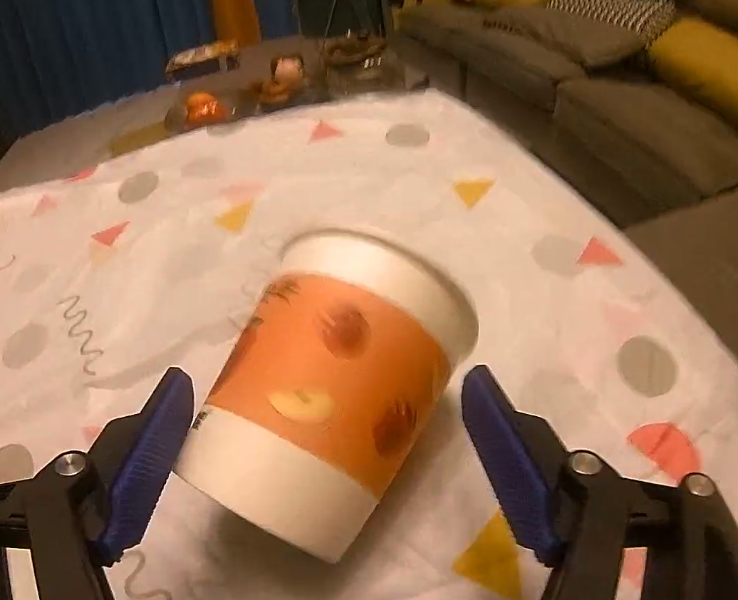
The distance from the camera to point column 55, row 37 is 1.9 m.
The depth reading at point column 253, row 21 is 2.3 m.
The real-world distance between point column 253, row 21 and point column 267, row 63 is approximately 1.5 m.
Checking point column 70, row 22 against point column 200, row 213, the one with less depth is point column 200, row 213.
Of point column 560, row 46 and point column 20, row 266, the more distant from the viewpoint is point column 560, row 46.
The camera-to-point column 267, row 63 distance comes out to 1.3 m.
